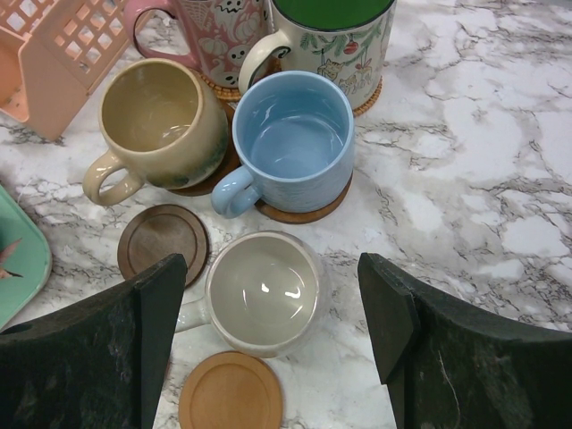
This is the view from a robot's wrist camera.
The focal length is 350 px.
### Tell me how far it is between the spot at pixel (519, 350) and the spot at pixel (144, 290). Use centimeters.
9.3 centimetres.

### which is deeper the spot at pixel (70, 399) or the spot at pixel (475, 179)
The spot at pixel (475, 179).

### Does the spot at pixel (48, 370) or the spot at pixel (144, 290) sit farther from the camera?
The spot at pixel (144, 290).

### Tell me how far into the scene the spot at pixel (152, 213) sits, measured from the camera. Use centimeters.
34.7 centimetres.

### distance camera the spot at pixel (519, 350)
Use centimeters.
4.9 centimetres.

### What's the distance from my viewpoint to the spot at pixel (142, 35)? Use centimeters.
41.0 centimetres.

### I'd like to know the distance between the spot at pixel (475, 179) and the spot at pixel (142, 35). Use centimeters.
40.2 centimetres.

